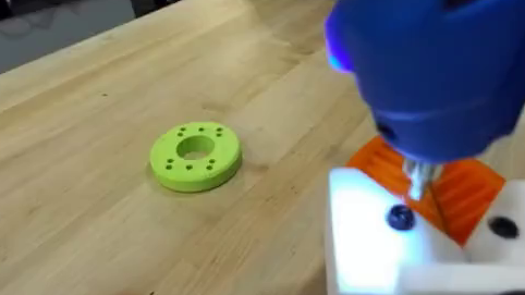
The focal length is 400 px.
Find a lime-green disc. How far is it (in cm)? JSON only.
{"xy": [195, 152], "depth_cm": 41.6}
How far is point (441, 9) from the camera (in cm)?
8.9
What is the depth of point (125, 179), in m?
0.390
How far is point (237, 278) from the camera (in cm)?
31.0
